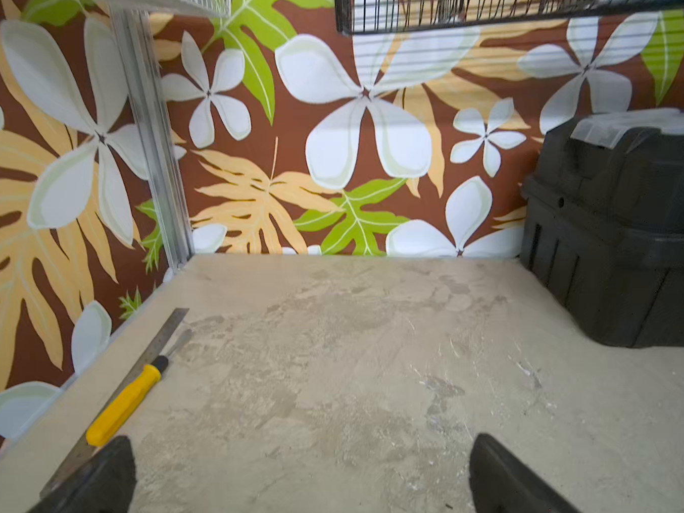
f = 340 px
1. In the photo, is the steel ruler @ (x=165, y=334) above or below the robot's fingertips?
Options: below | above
above
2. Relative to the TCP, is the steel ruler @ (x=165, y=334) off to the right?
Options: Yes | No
No
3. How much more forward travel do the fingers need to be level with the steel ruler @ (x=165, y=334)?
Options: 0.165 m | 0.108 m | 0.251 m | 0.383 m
0.251 m
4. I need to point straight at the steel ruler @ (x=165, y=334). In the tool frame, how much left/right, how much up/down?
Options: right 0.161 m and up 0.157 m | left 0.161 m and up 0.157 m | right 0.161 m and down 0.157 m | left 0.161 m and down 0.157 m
left 0.161 m and down 0.157 m
